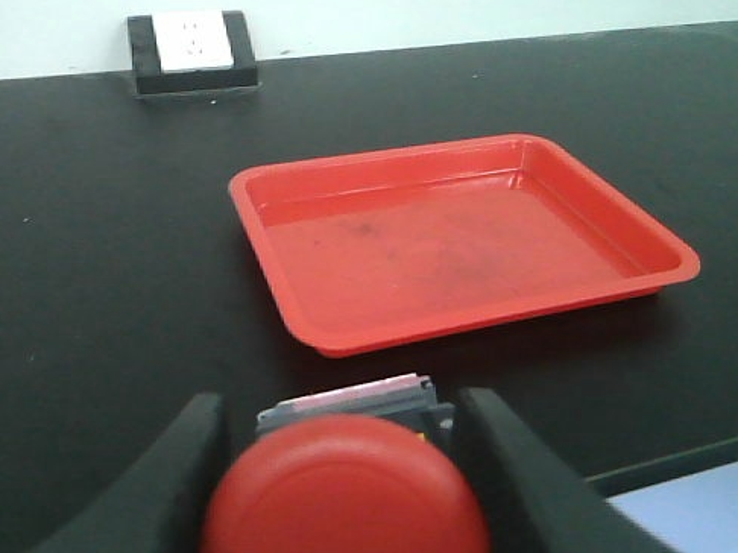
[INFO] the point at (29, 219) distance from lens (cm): 65.3
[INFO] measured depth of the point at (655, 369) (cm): 53.0
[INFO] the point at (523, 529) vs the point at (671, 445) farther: point at (671, 445)
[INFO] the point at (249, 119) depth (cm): 84.5
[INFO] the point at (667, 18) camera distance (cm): 119.0
